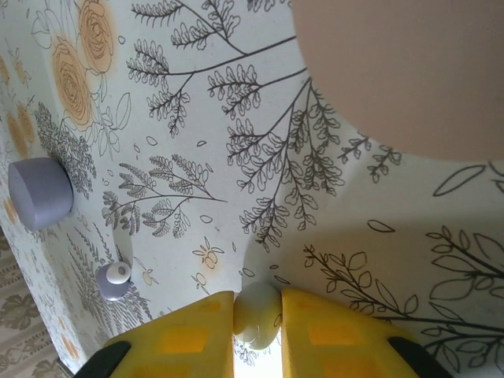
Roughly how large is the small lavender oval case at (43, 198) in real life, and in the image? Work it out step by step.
Physical span: about 4.4 cm
Endpoints: (28, 159), (53, 224)
Span in pixels = sqrt((53 - 28)^2 + (224 - 159)^2) = 70 px
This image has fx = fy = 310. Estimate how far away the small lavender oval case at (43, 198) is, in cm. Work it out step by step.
Distance = focal length * physical span / span in pixels = 310 * 4.4 / 70 = 19.5 cm
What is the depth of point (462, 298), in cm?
6.0
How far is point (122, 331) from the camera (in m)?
0.224
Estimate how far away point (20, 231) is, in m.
0.396
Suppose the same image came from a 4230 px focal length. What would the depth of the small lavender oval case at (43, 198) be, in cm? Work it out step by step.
Distance = focal length * physical span / span in pixels = 4230 * 4.4 / 70 = 265.9 cm
